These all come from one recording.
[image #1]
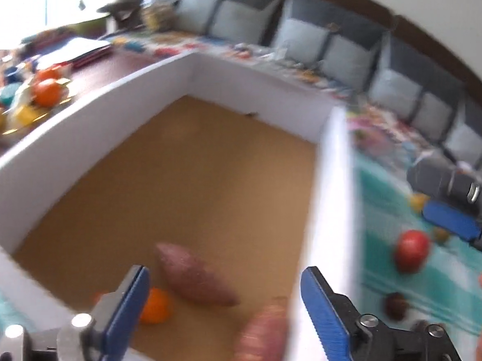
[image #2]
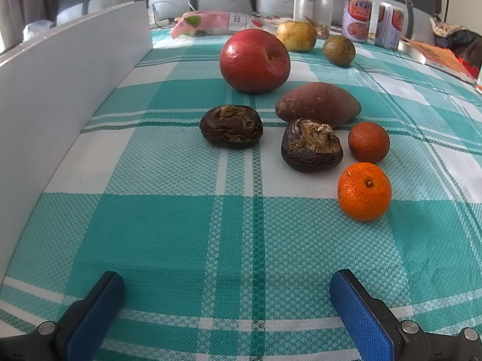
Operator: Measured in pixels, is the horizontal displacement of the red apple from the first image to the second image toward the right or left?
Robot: Left
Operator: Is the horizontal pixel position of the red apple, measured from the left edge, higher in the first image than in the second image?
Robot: Yes
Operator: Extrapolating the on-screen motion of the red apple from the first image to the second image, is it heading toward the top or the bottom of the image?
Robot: The top
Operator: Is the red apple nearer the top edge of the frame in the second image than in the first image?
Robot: Yes
